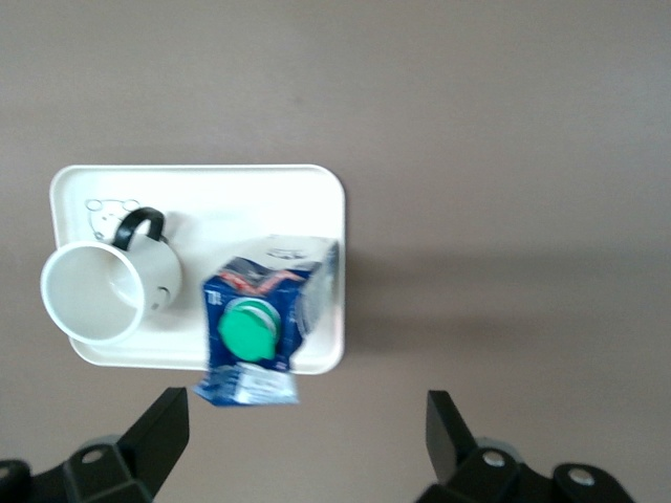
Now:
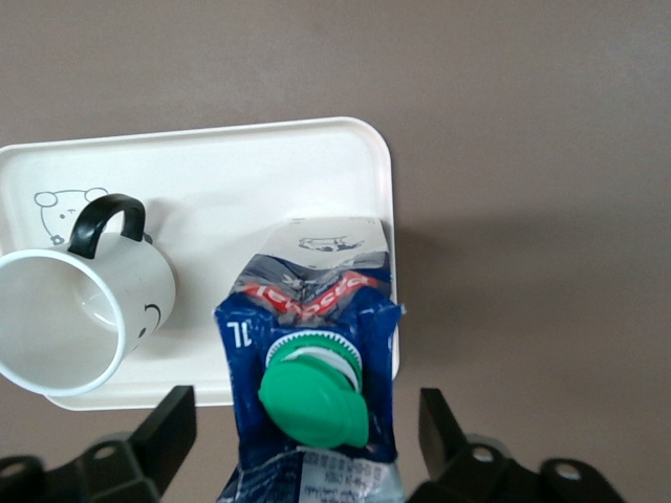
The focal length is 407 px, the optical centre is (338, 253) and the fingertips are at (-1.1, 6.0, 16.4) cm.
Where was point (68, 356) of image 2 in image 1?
[100, 318]
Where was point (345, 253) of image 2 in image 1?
[295, 261]
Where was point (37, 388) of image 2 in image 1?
[77, 335]
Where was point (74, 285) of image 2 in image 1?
[108, 270]
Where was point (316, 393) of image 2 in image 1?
[248, 329]
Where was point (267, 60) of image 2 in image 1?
[262, 120]
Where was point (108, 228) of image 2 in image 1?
[138, 231]
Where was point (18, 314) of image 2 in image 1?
[69, 285]
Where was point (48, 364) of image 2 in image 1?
[86, 321]
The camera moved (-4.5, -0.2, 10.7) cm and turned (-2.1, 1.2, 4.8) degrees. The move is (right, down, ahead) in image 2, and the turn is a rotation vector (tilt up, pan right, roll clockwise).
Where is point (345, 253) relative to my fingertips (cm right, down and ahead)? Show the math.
Match in image 1: (295, 261)
Lens distortion: small
Without the rotation = (295, 261) rotated by (2.1, -1.2, -4.8) degrees = (287, 250)
Disparity in x = 287 - 345 = -58 px
Pixels from centre = 287 - 338 = -51 px
Depth = (focal length * move right - pixels from centre * move ahead) / disparity = (407 * (-4.5) - (-51) * 10.7) / (-58) = (-1831.5 - (-545.7)) / (-58) = -1285.8 / (-58) = 22.2 cm
Right of the camera = (x - centre x) * depth / focal length = (345 - 338) * 22.2 / 407 = 0.4 cm
Down from the camera = (y - centre y) * depth / focal length = (253 - 253) * 22.2 / 407 = 0.0 cm
Offset = (right, down, depth) - fingertips = (0.4, 0.0, 22.2) - (-1.1, 6.0, 16.4) = (1.5, -6.0, 5.8) cm
Between the fingers? no
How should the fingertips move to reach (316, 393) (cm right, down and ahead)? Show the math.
Match in image 1: (248, 329)
Lens distortion: small
Without the rotation = (248, 329) rotated by (2.1, -1.2, -4.8) degrees = (246, 322)
Disparity in y = 322 - 393 = -71 px
Pixels from centre = 322 - 253 = 69 px
Depth = (focal length * move down - pixels from centre * move ahead) / disparity = (407 * (-0.2) - 69 * 10.7) / (-71) = (-81.4 - 738.3) / (-71) = -819.7 / (-71) = 11.5 cm
Right of the camera = (x - centre x) * depth / focal length = (316 - 338) * 11.5 / 407 = -0.6 cm
Down from the camera = (y - centre y) * depth / focal length = (393 - 253) * 11.5 / 407 = 4.0 cm
Offset = (right, down, depth) - fingertips = (-0.6, 4.0, 11.5) - (-1.1, 6.0, 16.4) = (0.5, -2.0, -4.9) cm
Between the fingers? no
